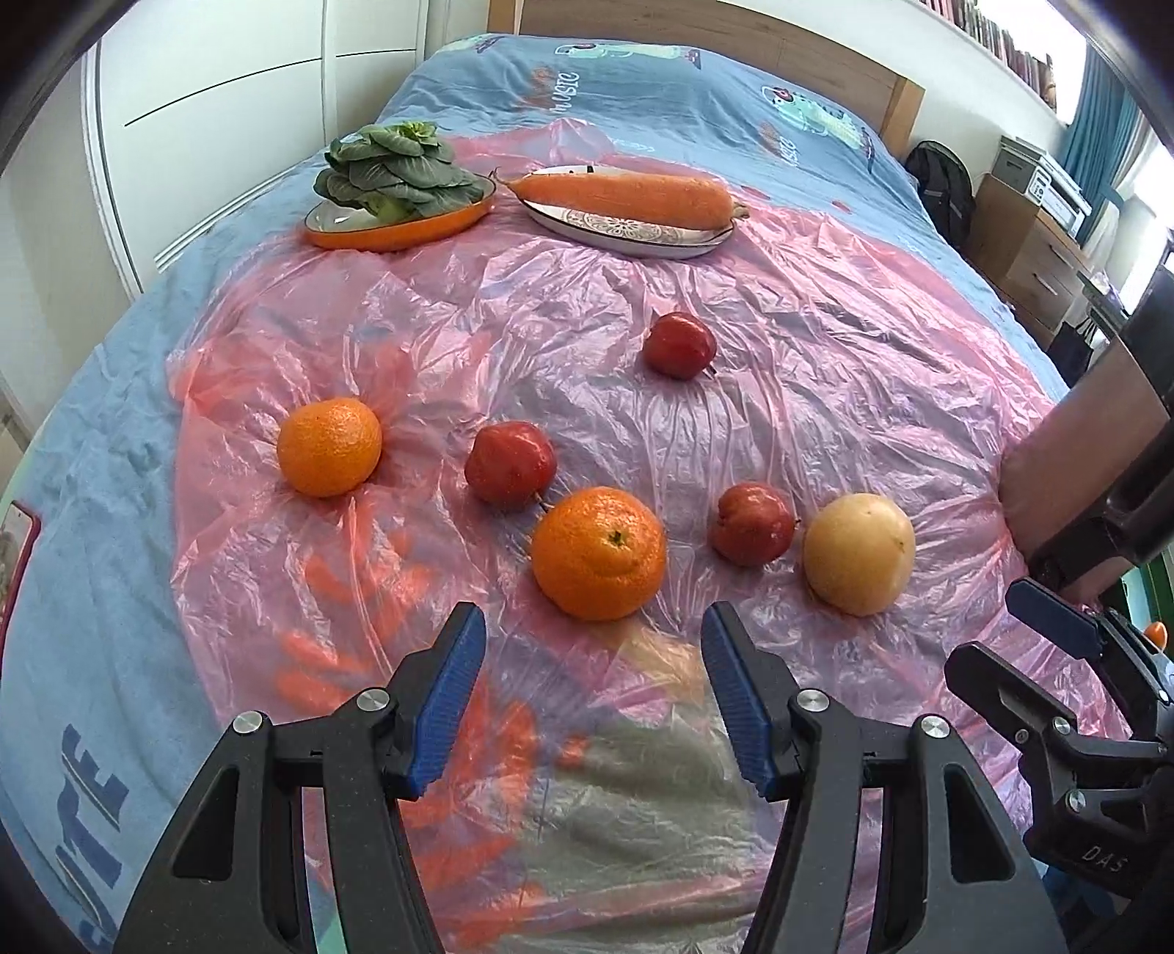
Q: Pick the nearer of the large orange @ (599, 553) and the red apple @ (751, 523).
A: the large orange
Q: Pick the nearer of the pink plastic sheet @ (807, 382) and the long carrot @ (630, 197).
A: the pink plastic sheet
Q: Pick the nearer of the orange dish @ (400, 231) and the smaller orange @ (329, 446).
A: the smaller orange
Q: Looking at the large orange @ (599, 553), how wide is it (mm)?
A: 44mm
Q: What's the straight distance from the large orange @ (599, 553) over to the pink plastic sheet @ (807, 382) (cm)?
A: 16.8cm
